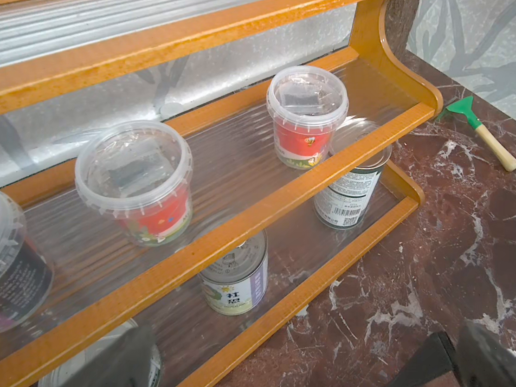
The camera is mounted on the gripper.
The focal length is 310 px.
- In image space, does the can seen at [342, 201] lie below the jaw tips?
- no
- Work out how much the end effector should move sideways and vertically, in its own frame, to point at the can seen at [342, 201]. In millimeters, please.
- right: 48 mm / down: 115 mm
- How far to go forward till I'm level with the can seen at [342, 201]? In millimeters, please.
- about 252 mm
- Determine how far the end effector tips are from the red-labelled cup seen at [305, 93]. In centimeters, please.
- about 20.8 cm
